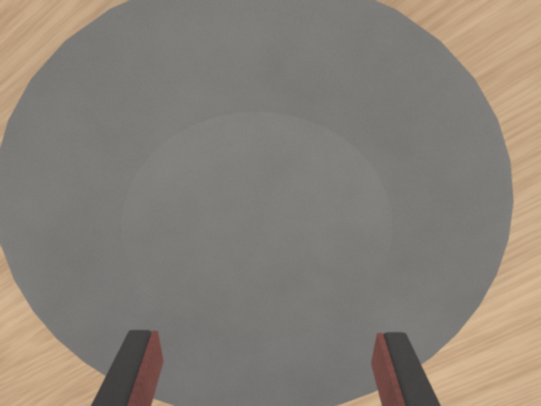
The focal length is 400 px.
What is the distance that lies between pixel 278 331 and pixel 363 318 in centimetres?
4.5

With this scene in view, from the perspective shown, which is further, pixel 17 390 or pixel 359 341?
pixel 17 390

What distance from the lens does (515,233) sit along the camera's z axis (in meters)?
0.187

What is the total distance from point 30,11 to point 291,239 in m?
0.133

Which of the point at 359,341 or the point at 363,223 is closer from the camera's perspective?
the point at 363,223

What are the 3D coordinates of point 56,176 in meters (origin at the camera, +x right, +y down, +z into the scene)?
(-0.084, -0.010, 0.155)

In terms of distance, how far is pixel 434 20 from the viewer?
0.469 feet

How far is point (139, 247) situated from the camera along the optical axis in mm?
182

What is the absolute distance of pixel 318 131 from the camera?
0.517 feet

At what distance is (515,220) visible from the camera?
183 mm

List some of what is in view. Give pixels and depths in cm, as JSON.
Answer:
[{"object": "plate", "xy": [254, 194], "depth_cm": 17.0}]

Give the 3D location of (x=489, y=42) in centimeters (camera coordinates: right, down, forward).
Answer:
(8.1, -6.0, 14.7)

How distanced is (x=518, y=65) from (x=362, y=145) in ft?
0.214

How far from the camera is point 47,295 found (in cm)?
18.0

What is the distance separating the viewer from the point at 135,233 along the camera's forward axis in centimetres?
17.8

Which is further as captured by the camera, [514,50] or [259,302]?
[259,302]

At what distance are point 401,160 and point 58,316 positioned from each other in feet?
0.558

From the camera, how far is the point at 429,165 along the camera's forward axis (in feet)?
0.518
